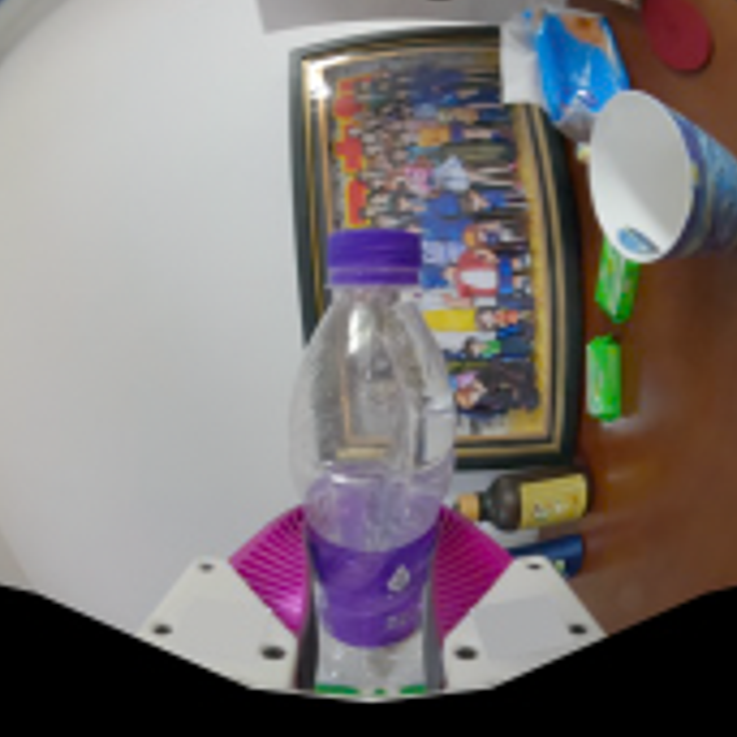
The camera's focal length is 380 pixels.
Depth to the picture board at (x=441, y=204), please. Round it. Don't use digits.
forty-one centimetres
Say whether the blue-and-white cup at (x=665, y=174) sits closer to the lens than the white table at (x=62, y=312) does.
yep
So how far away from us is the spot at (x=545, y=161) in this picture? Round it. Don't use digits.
thirty-six centimetres
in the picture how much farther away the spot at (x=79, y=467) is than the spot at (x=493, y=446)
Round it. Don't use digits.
fifteen centimetres
